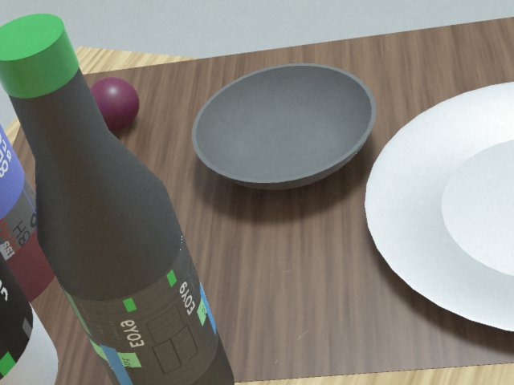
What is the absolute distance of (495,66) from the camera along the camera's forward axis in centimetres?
62.7

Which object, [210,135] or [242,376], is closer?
[242,376]

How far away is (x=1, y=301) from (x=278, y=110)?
0.261 metres

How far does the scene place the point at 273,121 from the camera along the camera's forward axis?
622 mm

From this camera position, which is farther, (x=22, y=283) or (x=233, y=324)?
(x=22, y=283)

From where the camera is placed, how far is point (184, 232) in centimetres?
56.4

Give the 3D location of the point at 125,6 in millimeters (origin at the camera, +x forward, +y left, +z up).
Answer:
(2407, 363, 516)

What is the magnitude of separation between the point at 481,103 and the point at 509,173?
0.062 m

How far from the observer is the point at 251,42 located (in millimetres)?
2155

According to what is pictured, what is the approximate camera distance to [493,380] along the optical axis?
443 mm

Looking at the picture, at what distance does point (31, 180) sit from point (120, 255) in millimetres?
297

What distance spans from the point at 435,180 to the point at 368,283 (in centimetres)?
8.7

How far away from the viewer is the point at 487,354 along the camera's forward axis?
0.454m

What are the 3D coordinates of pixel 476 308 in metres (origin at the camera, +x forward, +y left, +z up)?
(0.459, -0.116, -0.061)

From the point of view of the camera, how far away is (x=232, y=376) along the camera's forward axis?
0.468 metres

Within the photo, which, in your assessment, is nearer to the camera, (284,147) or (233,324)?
(233,324)

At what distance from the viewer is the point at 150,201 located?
1.200ft
